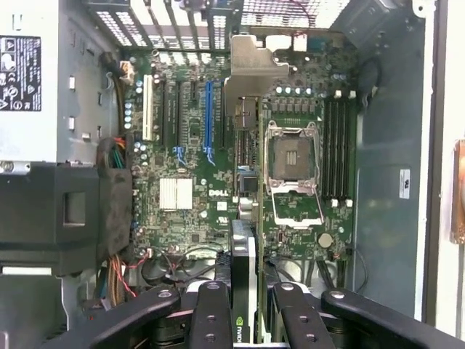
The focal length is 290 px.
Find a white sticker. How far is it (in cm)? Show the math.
Pixel: (404, 177)
Endpoints: (404, 198), (405, 169)
Span in the image = √((405 - 404)² + (198 - 169)²) = 29 px
Actual span ≈ 3.1 cm
Distance from the camera = focal length · actual span / span in the image = 290 · 3.1 / 29 = 31.0 cm
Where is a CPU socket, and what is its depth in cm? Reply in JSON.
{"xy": [291, 170], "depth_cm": 39.7}
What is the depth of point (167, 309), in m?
0.091
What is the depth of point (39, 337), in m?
0.294
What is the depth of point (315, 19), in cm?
33.8
